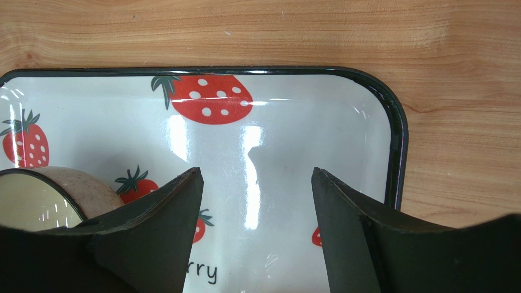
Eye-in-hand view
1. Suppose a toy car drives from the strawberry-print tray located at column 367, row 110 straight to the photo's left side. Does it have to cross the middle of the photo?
yes
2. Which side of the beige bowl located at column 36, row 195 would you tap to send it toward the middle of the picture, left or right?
left
